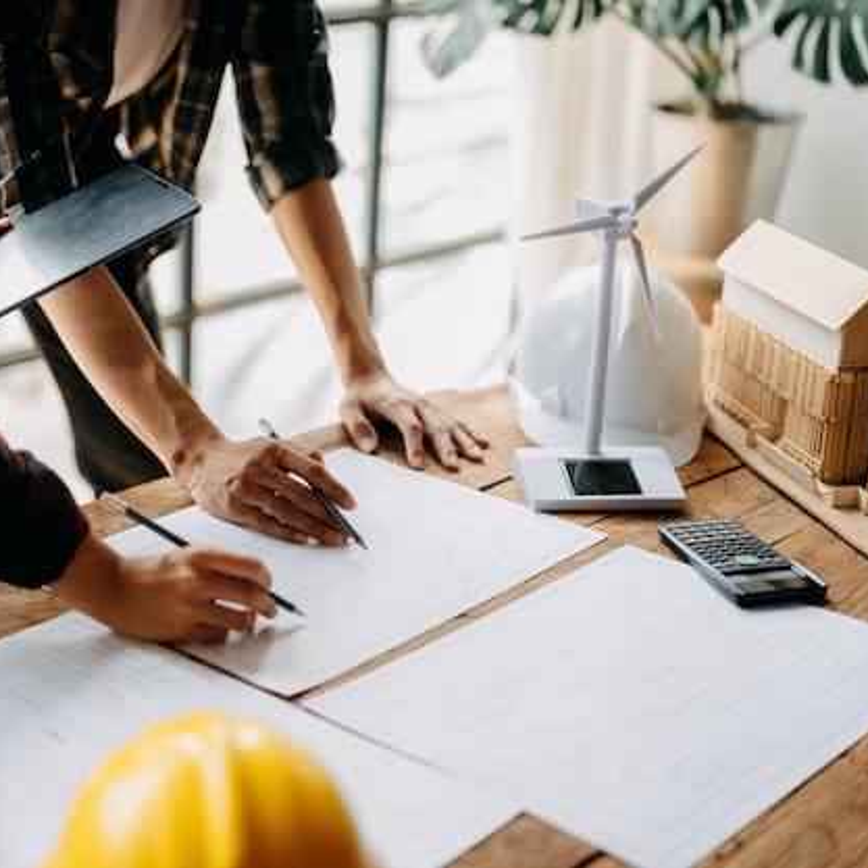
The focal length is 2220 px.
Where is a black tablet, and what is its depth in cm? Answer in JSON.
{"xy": [48, 250], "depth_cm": 171.7}
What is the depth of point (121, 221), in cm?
170.9
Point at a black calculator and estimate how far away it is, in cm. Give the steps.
Position in the image: (742, 563)
Edge pixels: (660, 525), (823, 598)
Size in the image = √((823 − 660)² + (598 − 525)²) = 179 px
Actual size ≈ 13.6 cm
Distance = focal length × actual size / size in the image = 2220 × 13.6 / 179 = 168.7 cm
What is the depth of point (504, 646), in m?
1.596
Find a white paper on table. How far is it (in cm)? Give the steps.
Position in the image: (375, 583)
Edge pixels: (180, 646), (600, 533)
Size in the image = √((600 − 180)² + (646 − 533)²) = 435 px
Actual size ≈ 33.6 cm
Distance = focal length × actual size / size in the image = 2220 × 33.6 / 435 = 171.5 cm
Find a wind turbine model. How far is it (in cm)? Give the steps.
Position in the image: (606, 465)
Edge pixels: (594, 506), (623, 202)
Size in the image = √((623 − 594)² + (506 − 202)²) = 305 px
Actual size ≈ 25.4 cm
Distance = focal length × actual size / size in the image = 2220 × 25.4 / 305 = 184.9 cm
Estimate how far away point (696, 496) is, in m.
1.867
